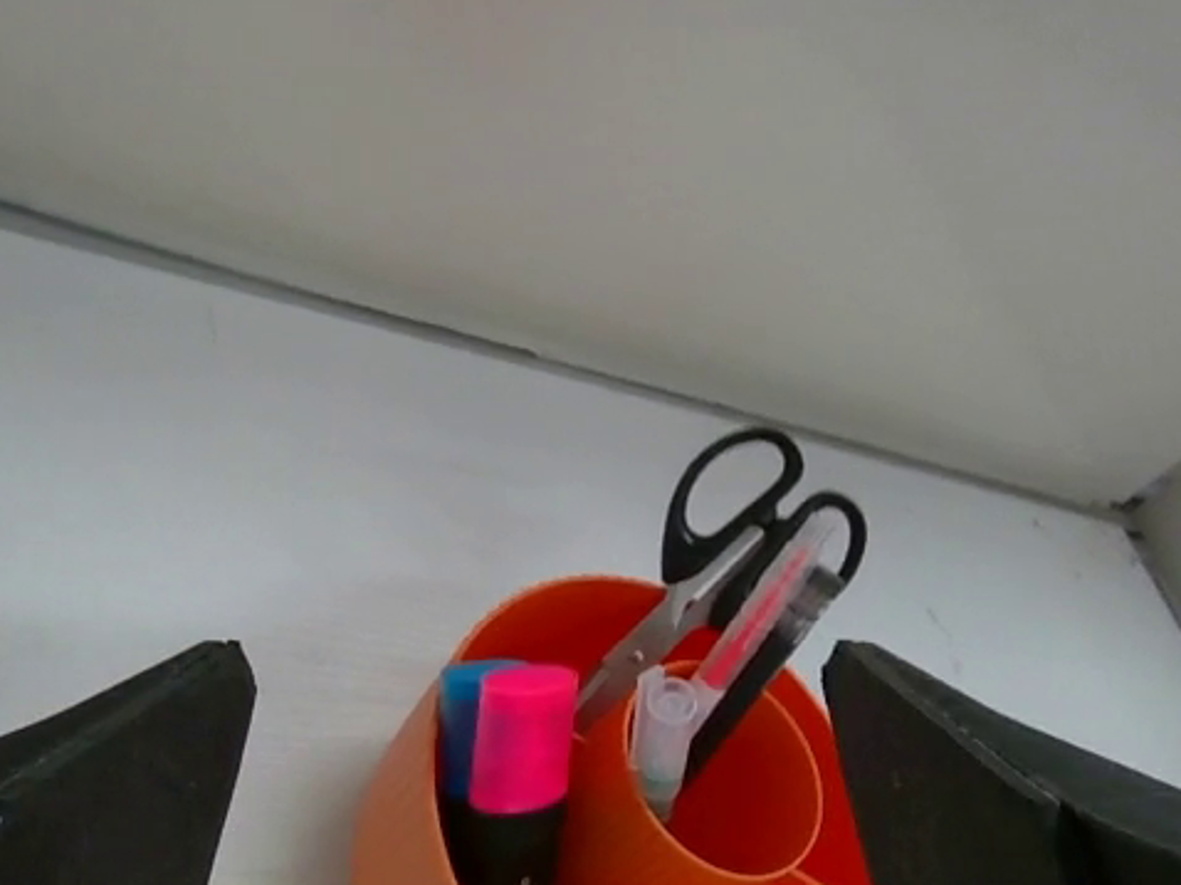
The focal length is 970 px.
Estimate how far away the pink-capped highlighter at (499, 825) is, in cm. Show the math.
Actual size ≈ 2.4 cm
Edge pixels: (465, 821), (560, 832)
Apparent size = sqrt((560 - 465)^2 + (832 - 821)^2) = 96 px
Depth = focal length * actual size / apparent size = 970 * 2.4 / 96 = 24.2 cm
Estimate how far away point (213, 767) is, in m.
0.14
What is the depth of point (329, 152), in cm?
41.7
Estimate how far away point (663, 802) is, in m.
0.24
